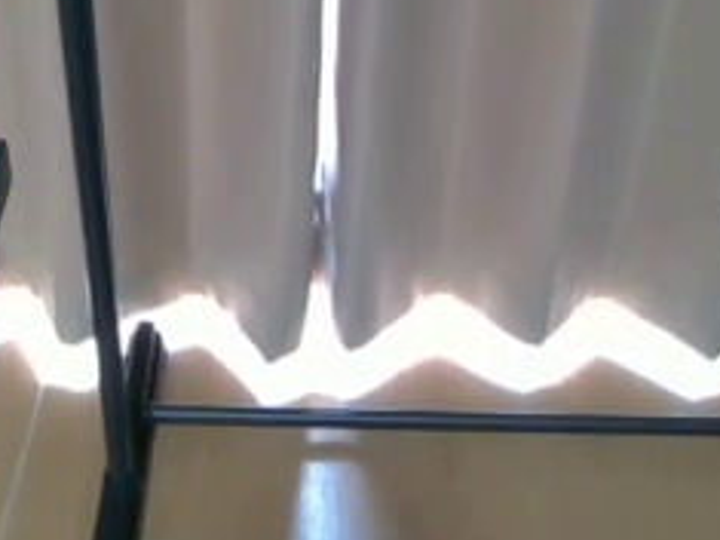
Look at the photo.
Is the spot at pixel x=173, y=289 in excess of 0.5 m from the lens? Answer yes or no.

Yes.

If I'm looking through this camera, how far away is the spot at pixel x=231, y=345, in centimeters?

~102.1 cm.

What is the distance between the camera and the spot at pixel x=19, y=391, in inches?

~38.3 in.

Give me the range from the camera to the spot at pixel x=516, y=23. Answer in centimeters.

~80.7 cm.

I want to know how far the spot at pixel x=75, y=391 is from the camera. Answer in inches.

~38.6 in.

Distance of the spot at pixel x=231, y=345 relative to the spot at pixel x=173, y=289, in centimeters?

~8.2 cm.

